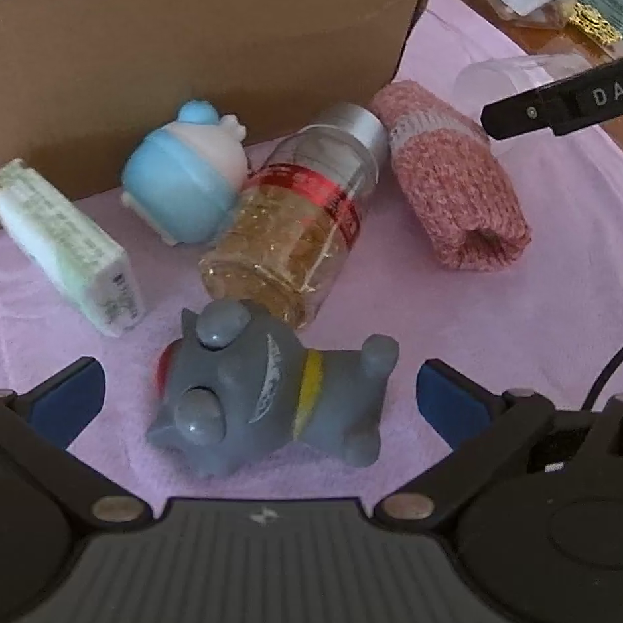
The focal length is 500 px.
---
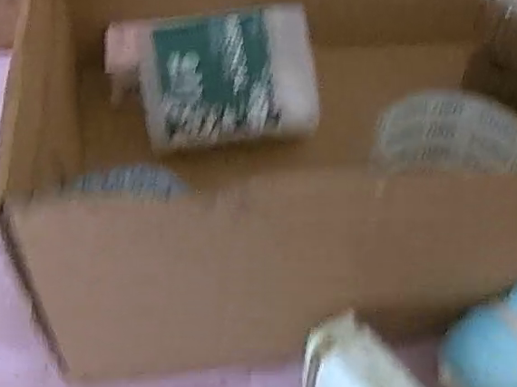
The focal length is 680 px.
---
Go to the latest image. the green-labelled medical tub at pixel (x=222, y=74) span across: 0.084 metres.
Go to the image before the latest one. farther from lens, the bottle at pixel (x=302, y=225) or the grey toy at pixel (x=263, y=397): The bottle.
